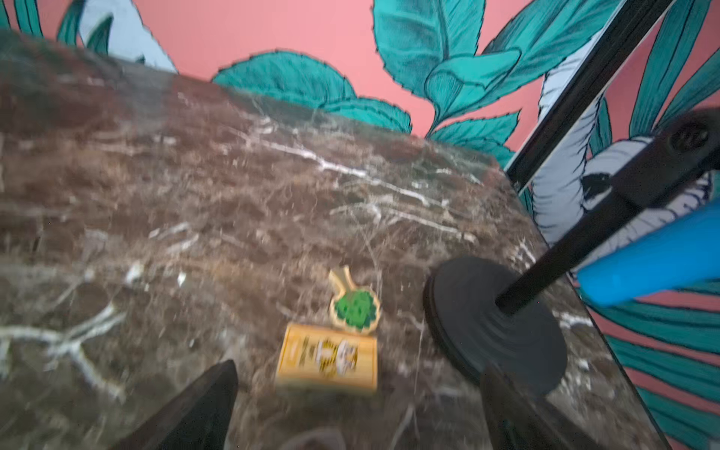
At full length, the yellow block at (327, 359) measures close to 6.1 centimetres.
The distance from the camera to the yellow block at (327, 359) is 15.6 centimetres.
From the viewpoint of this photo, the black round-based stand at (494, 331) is 19.8 centimetres away.
